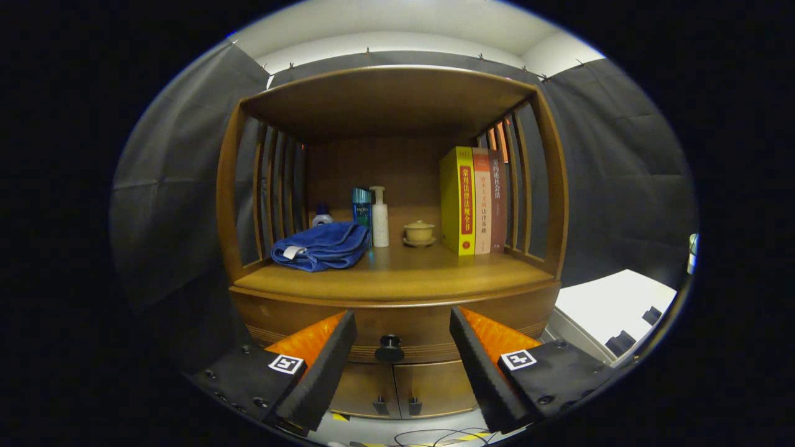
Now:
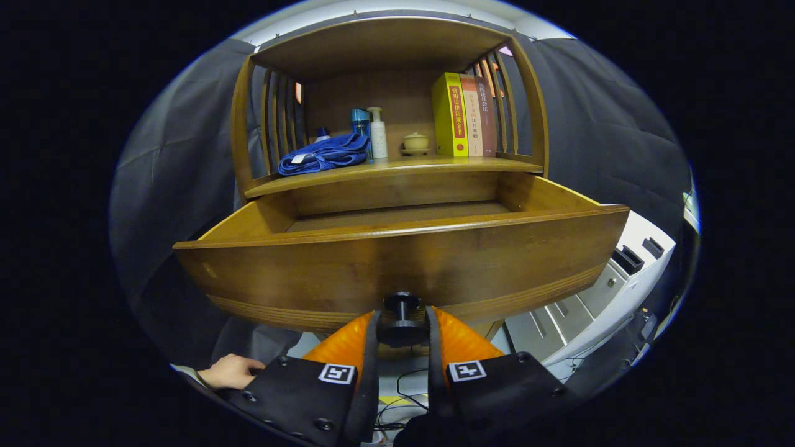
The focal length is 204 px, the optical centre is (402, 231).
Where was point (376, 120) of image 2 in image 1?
[379, 202]
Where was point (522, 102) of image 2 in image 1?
[532, 169]
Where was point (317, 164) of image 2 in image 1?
[309, 263]
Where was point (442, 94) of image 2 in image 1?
[451, 174]
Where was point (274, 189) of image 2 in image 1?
[261, 291]
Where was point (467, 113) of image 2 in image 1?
[477, 203]
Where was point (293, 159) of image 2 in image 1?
[285, 251]
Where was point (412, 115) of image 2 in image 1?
[418, 194]
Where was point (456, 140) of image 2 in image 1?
[462, 237]
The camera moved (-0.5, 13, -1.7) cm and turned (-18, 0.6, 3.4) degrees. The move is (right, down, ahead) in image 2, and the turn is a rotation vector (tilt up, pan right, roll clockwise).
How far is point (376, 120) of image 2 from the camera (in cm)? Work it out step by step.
Same point in image 1: (379, 202)
Lens distortion: too large to triangulate
Depth ≈ 55.5 cm
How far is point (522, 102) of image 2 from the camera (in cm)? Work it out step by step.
Same point in image 1: (532, 169)
Lens distortion: too large to triangulate
Depth ≈ 70.0 cm
